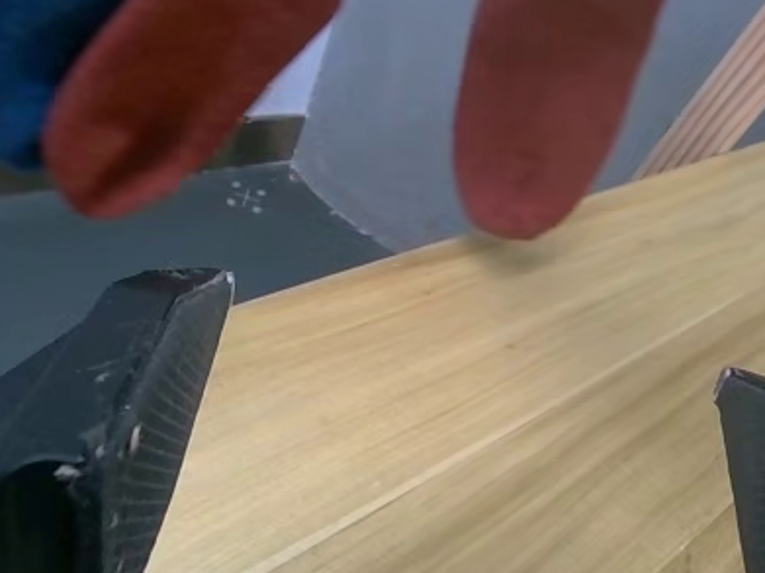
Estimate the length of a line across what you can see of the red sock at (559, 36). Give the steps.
True span ≈ 7.3 cm
Opposite edges: (473, 26), (646, 47)
Span in the image = sqrt((646 - 473)^2 + (47 - 26)^2) = 174 px
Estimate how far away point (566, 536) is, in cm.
30.1
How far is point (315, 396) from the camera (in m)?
0.32
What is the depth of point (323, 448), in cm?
30.2
